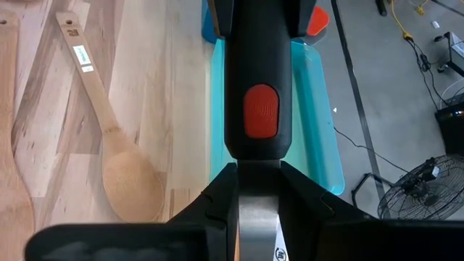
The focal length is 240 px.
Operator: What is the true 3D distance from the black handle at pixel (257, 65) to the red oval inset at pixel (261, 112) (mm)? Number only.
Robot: 17
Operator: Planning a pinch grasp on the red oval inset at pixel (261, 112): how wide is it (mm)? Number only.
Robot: 13
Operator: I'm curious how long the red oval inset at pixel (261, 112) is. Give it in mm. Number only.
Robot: 20
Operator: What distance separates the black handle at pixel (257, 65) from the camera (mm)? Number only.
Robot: 86
